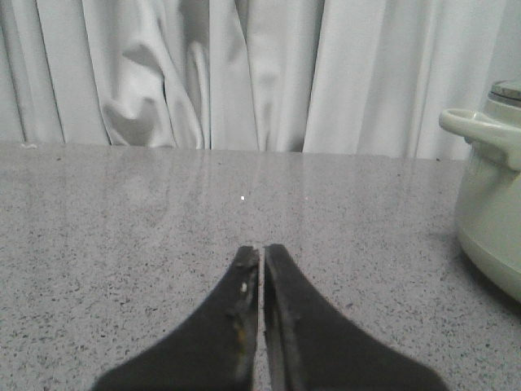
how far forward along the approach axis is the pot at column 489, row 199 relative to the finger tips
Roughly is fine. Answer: It's 15cm.
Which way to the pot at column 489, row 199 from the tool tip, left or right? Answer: The pot at column 489, row 199? right.
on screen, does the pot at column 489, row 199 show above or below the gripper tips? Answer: The pot at column 489, row 199 appears above the gripper tips in the image.
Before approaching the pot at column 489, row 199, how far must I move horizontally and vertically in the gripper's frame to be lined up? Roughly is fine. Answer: Go 15cm to the right and 4cm down.
